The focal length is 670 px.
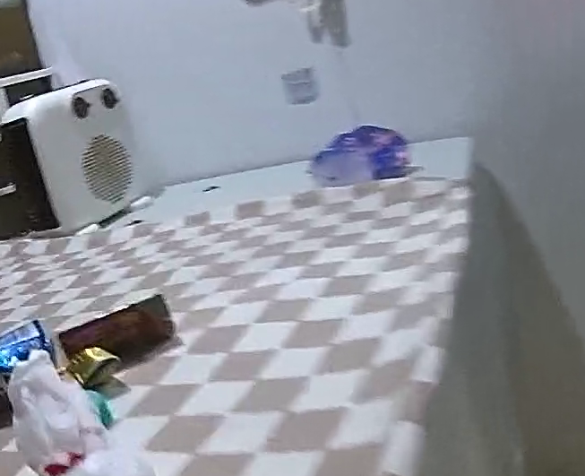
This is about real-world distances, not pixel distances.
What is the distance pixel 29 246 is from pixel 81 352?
0.541 m

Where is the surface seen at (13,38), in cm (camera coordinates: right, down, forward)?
(-51.3, -39.0, 114.6)

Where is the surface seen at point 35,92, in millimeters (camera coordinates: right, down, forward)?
(-470, -281, 1161)

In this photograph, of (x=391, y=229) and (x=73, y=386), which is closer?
(x=73, y=386)

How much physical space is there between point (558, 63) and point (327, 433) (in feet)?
2.721

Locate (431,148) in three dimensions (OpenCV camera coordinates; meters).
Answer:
(0.214, -0.141, 1.013)

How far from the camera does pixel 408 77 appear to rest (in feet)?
3.440

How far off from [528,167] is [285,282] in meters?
0.618

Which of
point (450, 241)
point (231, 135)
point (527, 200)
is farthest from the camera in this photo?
point (231, 135)

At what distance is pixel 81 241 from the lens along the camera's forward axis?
0.929 metres

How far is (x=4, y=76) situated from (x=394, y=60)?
682 mm

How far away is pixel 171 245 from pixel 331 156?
9.03 inches

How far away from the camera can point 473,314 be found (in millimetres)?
559

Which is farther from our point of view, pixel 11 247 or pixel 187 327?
pixel 11 247

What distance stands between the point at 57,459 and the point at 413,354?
0.212m

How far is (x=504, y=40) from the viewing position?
98.0 centimetres

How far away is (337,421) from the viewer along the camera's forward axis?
0.351m

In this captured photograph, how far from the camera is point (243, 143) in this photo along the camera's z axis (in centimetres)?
117.9

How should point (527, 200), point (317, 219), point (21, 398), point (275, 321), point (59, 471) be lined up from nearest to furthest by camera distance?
1. point (59, 471)
2. point (21, 398)
3. point (275, 321)
4. point (317, 219)
5. point (527, 200)

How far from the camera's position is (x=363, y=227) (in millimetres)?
686

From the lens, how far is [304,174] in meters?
1.045

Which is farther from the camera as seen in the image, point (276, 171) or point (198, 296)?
point (276, 171)

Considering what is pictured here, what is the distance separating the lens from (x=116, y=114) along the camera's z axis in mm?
1060
